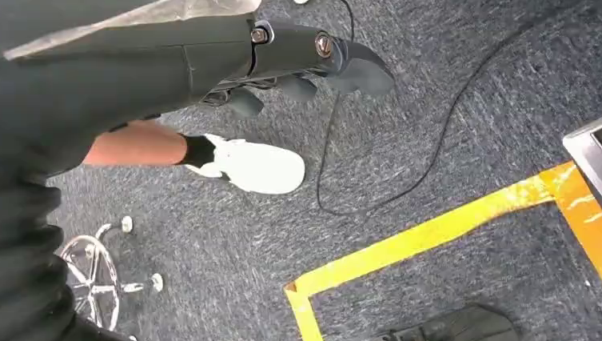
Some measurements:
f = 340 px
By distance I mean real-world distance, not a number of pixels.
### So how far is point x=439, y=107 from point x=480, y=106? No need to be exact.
6 cm

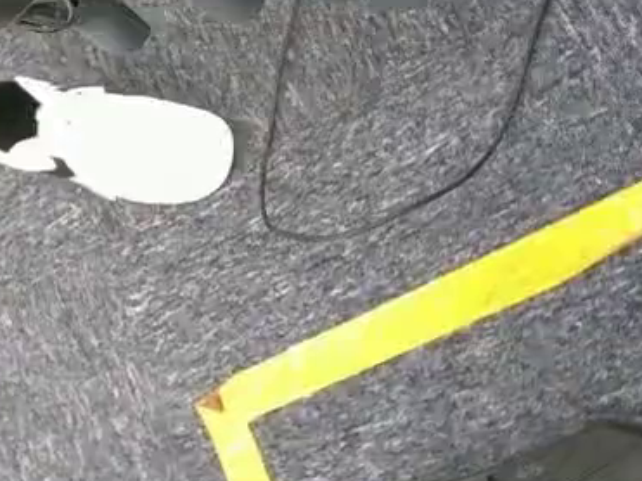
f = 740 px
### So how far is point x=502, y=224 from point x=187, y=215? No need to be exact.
29 cm

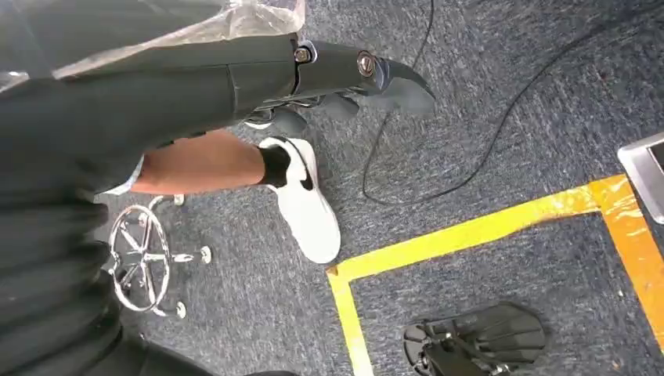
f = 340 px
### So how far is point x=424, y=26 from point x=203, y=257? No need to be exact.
77 cm

